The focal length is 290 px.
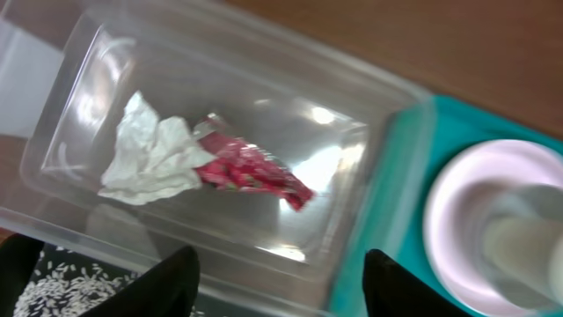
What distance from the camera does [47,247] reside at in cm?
27.5

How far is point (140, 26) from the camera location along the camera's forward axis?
0.934ft

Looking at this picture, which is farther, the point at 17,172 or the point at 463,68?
the point at 463,68

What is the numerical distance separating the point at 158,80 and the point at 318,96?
0.541ft

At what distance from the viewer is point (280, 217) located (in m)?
0.30

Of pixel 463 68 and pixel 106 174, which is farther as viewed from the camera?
pixel 463 68

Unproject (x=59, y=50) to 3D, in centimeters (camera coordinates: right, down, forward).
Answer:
(-19.9, -9.7, 25.2)

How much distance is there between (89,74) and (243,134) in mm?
164

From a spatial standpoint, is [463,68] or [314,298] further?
[463,68]

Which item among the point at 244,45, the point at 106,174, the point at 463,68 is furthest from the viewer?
the point at 463,68

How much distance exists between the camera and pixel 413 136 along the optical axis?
313mm

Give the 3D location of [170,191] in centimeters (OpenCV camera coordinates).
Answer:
(-10.6, 3.0, 26.9)

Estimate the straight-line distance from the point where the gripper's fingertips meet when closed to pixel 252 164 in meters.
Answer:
0.17

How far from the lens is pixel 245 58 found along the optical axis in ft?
0.98

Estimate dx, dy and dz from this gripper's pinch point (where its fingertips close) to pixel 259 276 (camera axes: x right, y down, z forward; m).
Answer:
(-0.023, 0.088, 0.200)

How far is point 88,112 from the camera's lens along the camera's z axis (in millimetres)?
282

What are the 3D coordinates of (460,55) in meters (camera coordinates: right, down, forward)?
(0.204, -0.119, 0.325)

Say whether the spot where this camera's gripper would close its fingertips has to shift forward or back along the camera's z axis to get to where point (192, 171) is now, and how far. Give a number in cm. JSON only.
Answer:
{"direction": "forward", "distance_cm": 15.4}

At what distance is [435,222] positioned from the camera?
305 mm

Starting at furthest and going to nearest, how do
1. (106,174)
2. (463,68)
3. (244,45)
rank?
(463,68) → (244,45) → (106,174)

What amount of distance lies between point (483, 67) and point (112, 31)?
1.332 ft

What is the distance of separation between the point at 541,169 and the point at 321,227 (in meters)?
0.25

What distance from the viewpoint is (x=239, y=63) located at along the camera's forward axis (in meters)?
0.30

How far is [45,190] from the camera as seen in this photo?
27.7 cm

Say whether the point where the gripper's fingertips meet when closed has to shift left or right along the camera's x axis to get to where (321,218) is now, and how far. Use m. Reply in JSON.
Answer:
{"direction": "right", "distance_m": 0.042}

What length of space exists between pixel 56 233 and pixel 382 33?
39.6cm

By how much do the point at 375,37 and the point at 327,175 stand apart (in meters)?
0.16
